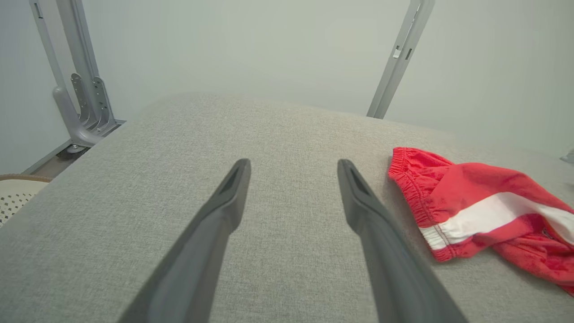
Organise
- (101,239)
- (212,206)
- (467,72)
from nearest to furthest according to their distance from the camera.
(212,206) < (101,239) < (467,72)

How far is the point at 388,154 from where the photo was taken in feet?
1.161

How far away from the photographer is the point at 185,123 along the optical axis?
0.351 meters

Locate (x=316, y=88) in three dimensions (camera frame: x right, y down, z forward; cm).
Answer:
(9.8, -22.7, 76.2)

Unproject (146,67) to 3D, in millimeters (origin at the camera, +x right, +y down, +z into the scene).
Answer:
(-478, -288, 716)

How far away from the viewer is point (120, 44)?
67.0 cm

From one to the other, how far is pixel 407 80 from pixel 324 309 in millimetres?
792

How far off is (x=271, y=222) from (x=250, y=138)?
15.1 cm

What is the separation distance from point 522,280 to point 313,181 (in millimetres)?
246

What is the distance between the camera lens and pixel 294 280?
184 millimetres

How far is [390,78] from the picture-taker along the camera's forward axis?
745mm

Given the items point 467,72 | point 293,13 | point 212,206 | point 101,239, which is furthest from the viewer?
point 467,72

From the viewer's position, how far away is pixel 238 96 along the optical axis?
19.02 inches

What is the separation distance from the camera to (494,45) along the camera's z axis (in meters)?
0.678

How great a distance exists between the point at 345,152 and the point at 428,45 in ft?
1.984

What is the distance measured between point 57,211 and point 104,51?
0.720m

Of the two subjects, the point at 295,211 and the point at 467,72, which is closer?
the point at 295,211

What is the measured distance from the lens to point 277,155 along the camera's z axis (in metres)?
0.308

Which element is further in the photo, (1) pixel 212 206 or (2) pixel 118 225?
(2) pixel 118 225

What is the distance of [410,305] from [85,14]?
3.174 ft

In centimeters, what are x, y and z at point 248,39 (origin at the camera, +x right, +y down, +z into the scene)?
(-12.5, -35.3, 67.2)

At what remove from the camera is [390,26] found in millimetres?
649

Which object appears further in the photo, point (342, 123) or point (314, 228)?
point (342, 123)
